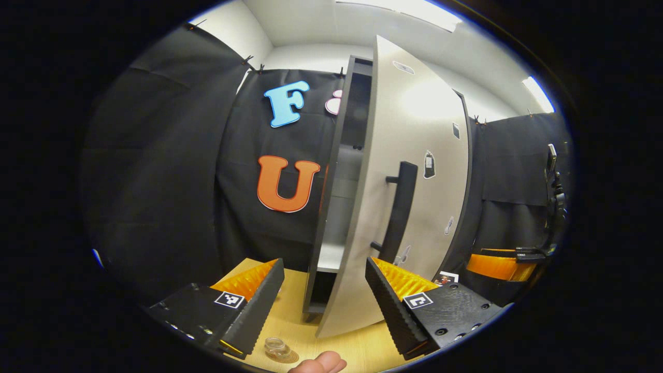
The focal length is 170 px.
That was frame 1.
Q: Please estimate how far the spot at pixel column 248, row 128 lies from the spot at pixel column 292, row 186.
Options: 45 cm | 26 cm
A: 45 cm
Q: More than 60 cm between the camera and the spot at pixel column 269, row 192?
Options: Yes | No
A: Yes
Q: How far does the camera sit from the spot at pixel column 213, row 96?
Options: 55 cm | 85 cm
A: 55 cm
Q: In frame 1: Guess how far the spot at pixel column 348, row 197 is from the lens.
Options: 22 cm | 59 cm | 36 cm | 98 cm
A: 59 cm
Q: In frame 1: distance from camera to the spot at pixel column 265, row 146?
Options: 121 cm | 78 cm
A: 78 cm
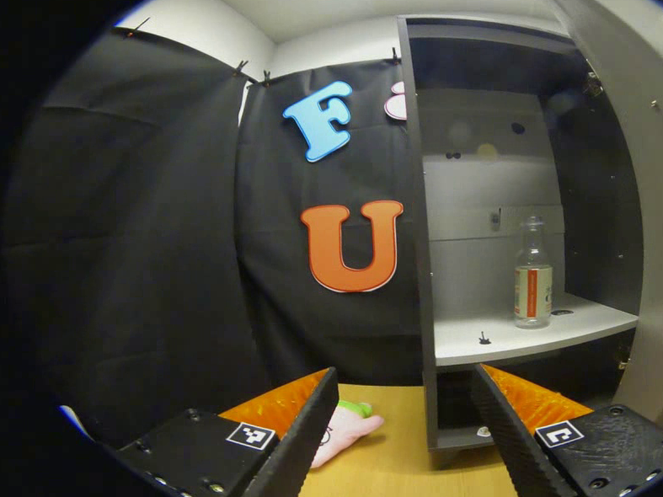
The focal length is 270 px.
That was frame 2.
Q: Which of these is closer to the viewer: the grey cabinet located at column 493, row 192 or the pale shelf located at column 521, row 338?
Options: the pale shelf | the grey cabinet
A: the pale shelf
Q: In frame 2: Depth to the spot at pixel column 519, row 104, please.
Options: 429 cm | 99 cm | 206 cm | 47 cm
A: 47 cm
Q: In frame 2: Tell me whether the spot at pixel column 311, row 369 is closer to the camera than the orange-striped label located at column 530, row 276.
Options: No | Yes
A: No
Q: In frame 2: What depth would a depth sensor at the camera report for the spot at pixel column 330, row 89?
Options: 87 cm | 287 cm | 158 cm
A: 87 cm
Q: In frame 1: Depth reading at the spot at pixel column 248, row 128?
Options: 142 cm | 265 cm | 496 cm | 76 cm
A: 76 cm
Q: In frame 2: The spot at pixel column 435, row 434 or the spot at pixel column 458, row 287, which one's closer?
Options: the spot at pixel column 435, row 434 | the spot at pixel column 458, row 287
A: the spot at pixel column 435, row 434
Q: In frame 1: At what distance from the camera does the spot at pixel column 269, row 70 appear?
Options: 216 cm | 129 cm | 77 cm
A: 77 cm
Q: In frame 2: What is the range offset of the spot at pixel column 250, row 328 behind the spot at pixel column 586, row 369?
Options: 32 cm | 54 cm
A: 54 cm
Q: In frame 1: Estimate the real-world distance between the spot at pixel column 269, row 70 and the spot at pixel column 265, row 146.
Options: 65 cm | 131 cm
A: 65 cm
